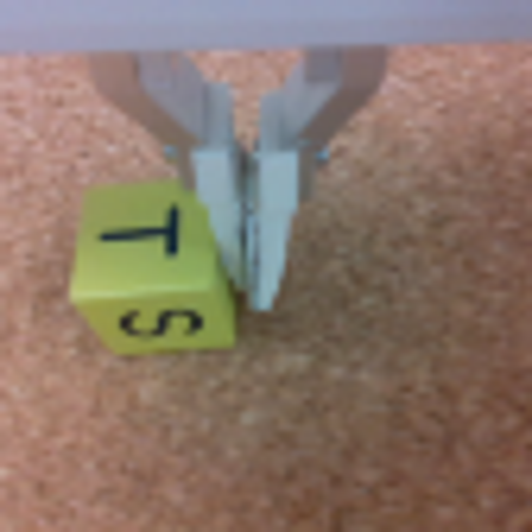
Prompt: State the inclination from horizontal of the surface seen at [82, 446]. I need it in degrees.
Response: 0 degrees

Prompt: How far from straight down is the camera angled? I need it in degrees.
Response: 31 degrees

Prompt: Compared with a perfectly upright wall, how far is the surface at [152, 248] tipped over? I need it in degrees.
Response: 77 degrees

